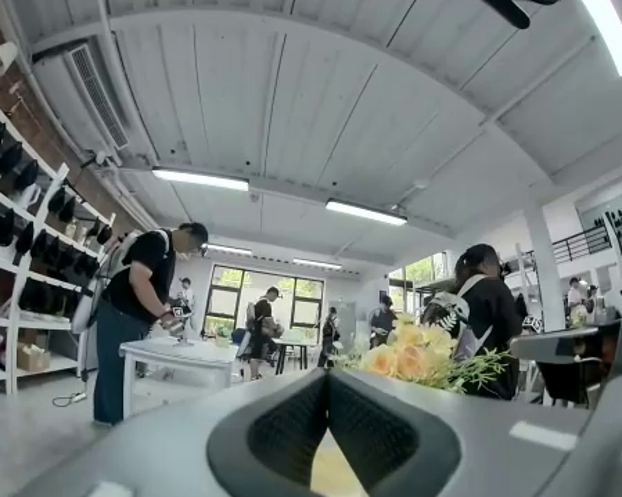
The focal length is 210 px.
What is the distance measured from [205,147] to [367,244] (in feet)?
12.248

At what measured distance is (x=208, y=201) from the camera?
12.056 feet

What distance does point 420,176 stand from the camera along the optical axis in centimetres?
255.8

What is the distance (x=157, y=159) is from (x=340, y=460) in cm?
360.1

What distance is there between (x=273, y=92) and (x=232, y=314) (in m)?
4.842

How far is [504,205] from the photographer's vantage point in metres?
2.554

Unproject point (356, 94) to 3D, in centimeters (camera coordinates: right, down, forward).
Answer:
(40.2, -144.9, 170.9)

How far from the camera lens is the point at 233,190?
10.960 feet

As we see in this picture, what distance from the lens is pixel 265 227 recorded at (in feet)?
14.817

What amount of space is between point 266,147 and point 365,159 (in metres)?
1.216

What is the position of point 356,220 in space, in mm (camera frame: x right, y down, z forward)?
(850, -529, 3850)

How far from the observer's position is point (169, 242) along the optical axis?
1461mm

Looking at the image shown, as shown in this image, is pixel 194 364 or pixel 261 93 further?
pixel 261 93

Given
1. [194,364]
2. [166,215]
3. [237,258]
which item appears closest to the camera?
[194,364]

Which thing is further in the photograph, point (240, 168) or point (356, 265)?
point (356, 265)

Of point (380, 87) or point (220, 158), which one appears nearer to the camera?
point (380, 87)

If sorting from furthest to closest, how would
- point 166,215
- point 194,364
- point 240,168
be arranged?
point 166,215 → point 240,168 → point 194,364

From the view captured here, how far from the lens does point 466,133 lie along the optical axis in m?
1.785

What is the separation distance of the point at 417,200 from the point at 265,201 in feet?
8.243

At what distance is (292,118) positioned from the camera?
2.046 meters

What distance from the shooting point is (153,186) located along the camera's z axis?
322.9 centimetres

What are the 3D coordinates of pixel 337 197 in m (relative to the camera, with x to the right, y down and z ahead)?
(0.409, -0.817, 3.261)

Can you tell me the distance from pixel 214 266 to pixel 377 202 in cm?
428.9
